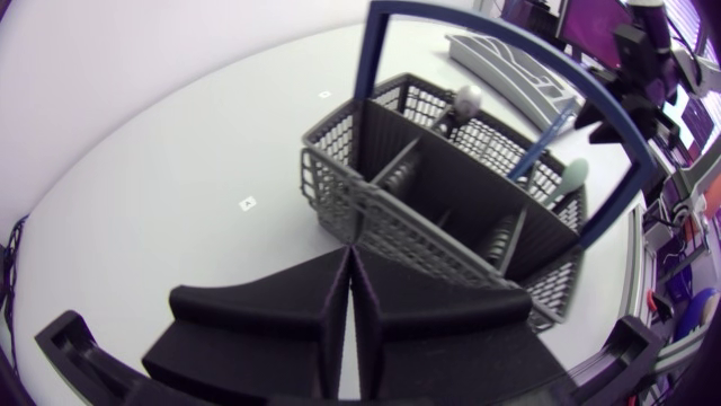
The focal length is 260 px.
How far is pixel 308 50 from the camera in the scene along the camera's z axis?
530mm

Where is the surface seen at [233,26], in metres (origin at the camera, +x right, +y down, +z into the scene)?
(-0.260, -0.353, 0.450)

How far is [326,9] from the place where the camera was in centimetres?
58.6

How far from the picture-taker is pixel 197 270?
0.736 ft

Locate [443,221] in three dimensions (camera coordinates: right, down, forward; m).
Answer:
(0.080, 0.032, 0.207)

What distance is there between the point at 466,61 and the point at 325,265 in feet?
2.006

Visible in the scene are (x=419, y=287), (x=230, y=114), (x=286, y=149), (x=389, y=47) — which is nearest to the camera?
(x=419, y=287)

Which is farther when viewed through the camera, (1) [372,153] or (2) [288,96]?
(2) [288,96]

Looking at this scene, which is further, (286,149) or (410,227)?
(286,149)

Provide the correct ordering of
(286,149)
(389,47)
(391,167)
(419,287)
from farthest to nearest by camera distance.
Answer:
(389,47)
(286,149)
(391,167)
(419,287)

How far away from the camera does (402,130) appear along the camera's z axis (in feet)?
0.665

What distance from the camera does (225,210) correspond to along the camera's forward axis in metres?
0.271

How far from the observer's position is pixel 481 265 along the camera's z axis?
0.394 ft

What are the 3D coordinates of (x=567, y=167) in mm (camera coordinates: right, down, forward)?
(202, -16, 174)

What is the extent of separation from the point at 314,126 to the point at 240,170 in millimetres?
172

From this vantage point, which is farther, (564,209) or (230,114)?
(230,114)

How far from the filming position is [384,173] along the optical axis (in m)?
0.171

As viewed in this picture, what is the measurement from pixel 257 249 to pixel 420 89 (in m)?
0.236

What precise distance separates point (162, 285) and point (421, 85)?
0.351 meters

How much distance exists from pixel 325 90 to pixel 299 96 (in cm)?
4.7

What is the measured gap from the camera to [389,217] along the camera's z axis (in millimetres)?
155

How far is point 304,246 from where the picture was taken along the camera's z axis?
0.252 m

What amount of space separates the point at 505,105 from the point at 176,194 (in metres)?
0.601
